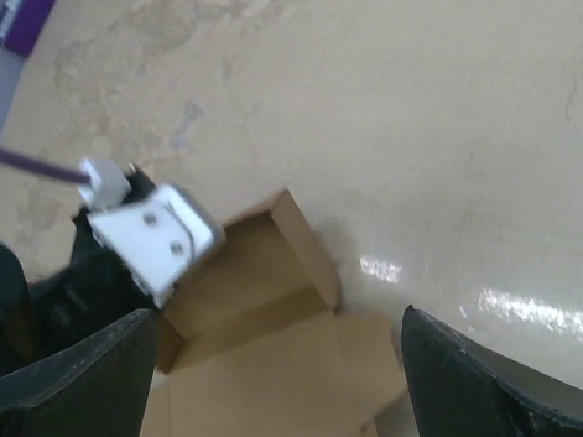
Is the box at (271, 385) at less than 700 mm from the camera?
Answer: yes
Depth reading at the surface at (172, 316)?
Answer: 442 mm
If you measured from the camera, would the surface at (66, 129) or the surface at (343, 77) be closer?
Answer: the surface at (343, 77)
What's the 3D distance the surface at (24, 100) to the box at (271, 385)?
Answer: 577 mm
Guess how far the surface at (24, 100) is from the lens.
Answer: 703 mm
